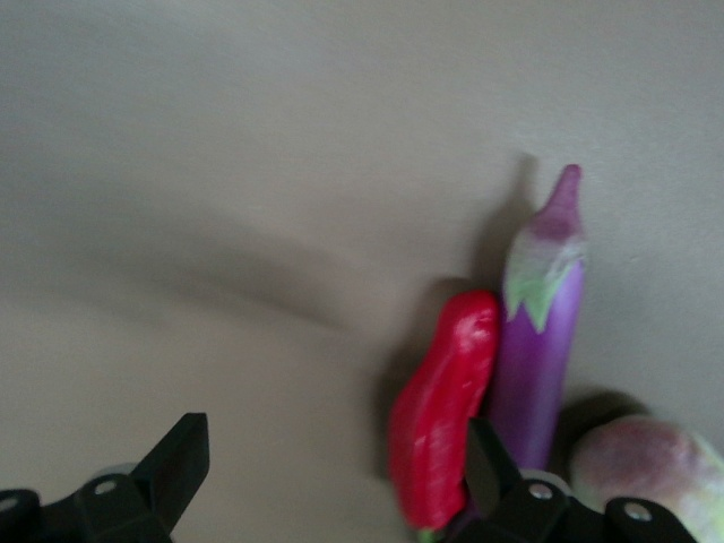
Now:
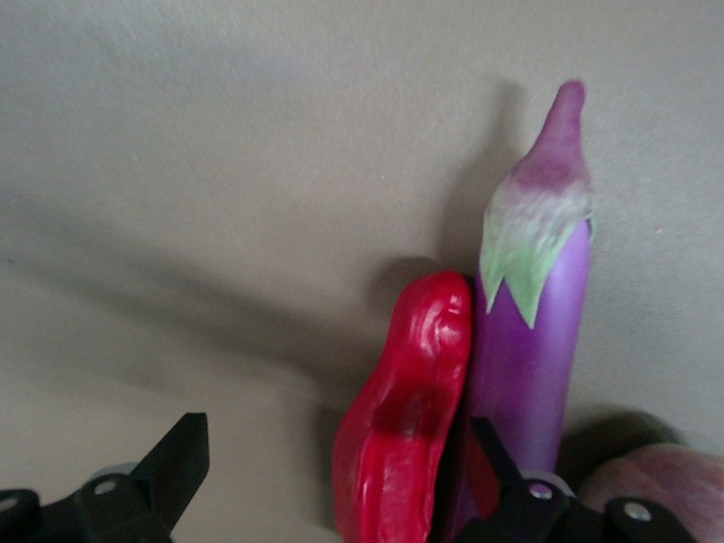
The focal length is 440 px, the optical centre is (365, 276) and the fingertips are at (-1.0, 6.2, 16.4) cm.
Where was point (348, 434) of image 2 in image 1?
[404, 407]
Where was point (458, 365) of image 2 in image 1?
[488, 358]
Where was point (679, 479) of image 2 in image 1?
[642, 439]
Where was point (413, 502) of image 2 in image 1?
[454, 453]
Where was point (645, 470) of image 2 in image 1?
[619, 433]
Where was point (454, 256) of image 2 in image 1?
[485, 277]
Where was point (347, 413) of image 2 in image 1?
[403, 390]
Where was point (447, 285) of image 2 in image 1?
[480, 301]
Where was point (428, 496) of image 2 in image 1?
[463, 450]
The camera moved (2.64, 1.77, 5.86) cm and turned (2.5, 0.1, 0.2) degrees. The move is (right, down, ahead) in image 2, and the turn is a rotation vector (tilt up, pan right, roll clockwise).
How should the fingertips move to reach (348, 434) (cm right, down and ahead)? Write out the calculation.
Same point in image 1: (404, 407)
Lens distortion: small
Corrected for the turn = (404, 407) rotated by (-2.5, -0.1, -0.2) degrees = (404, 428)
Shift in x = 404 − 348 = 56 px
Pixels from centre = 404 − 365 = 39 px
Depth = (focal length × move right − pixels from centre × move ahead) / shift = (440 × 2.64 − 39 × 5.86) / 56 = (1161.6 − 228.54) / 56 = 933.06 / 56 = 16.7 cm
Right of the camera = (x − centre x) × depth / focal length = (348 − 365) × 16.7 / 440 = -0.6 cm
Down from the camera = (y − centre y) × depth / focal length = (434 − 276) × 16.7 / 440 = 6.0 cm
Offset = (right, down, depth) − fingertips = (-0.6, 6.0, 16.7) − (-1.0, 6.2, 16.4) = (0.4, -0.2, 0.3) cm
If I closed now, would that point be between the fingertips? yes
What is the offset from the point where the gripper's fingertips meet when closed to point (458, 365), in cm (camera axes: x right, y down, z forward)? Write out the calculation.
Same point in image 1: (488, 358)
Lens distortion: small
Corrected for the turn = (488, 358) rotated by (-2.5, -0.1, -0.2) degrees = (489, 378)
Shift in x = 489 − 458 = 31 px
Pixels from centre = 489 − 365 = 124 px
Depth = (focal length × move right − pixels from centre × move ahead) / shift = (440 × 2.64 − 124 × 5.86) / 31 = (1161.6 − 726.64) / 31 = 434.96 / 31 = 14.0 cm
Right of the camera = (x − centre x) × depth / focal length = (458 − 365) × 14.0 / 440 = 3.0 cm
Down from the camera = (y − centre y) × depth / focal length = (365 − 276) × 14.0 / 440 = 2.8 cm
Offset = (right, down, depth) − fingertips = (3.0, 2.8, 14.0) − (-1.0, 6.2, 16.4) = (4.0, -3.4, -2.4) cm
If I closed now, would that point be between the fingertips? no
